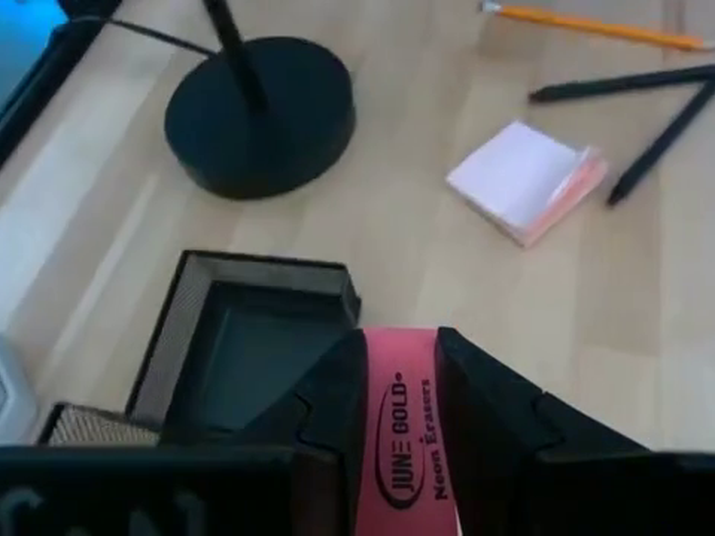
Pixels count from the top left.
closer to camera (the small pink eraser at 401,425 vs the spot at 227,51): the small pink eraser at 401,425
